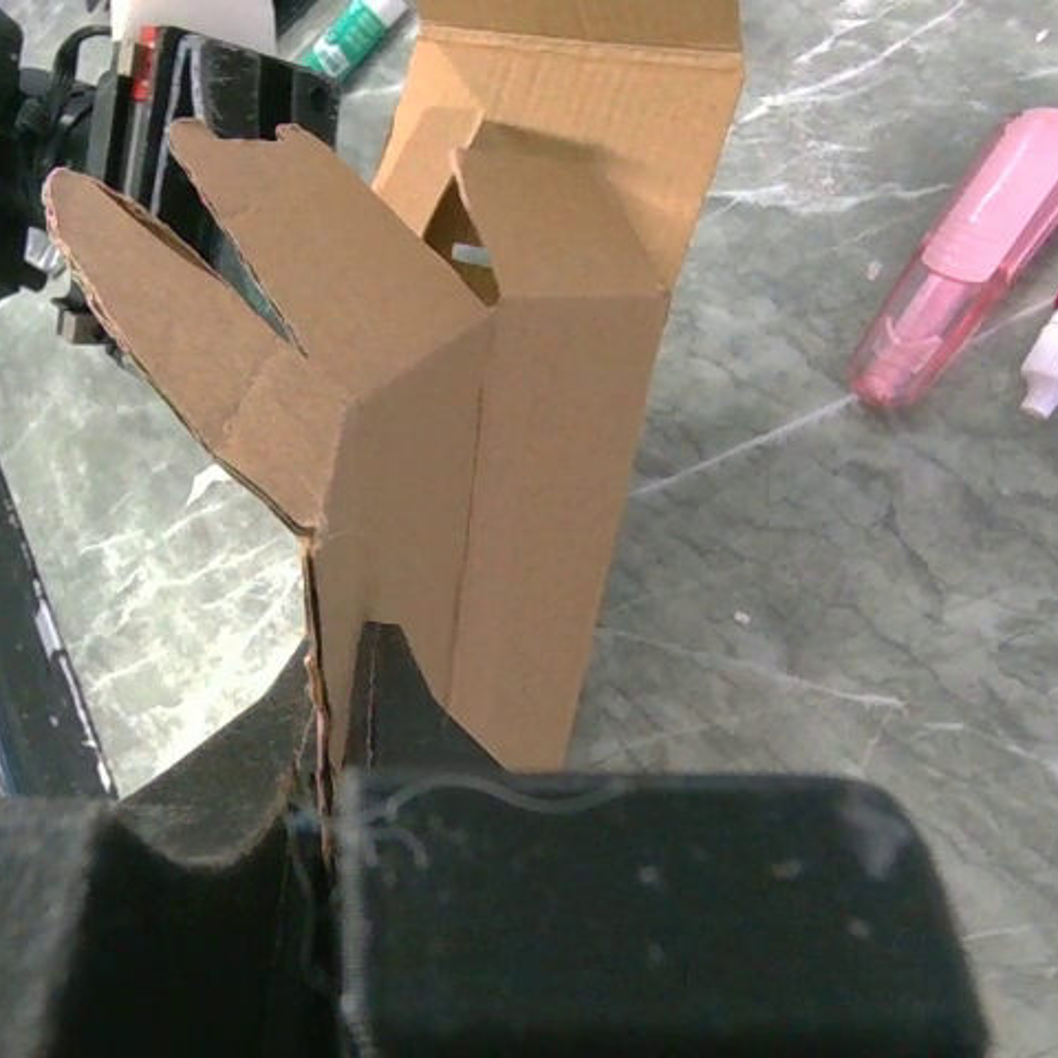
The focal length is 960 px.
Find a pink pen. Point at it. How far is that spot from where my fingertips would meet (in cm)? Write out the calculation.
Where the fingertips would meet: at (361, 645), depth ≈ 14.9 cm
Pink pen: at (1045, 153), depth ≈ 24.3 cm
Forward = object depth - fingertip depth = 24.3 - 14.9 = 9.4 cm
Right of the fingertips ≈ 17.2 cm
Down from the fingertips ≈ -11.4 cm
Distance = sqrt(forward^2 + right^2 + down^2) = sqrt(9.4^2 + 17.2^2 + (-11.4)^2) = 22.7 cm
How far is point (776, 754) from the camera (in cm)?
26.0
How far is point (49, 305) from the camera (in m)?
0.563
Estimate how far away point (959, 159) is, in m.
0.269
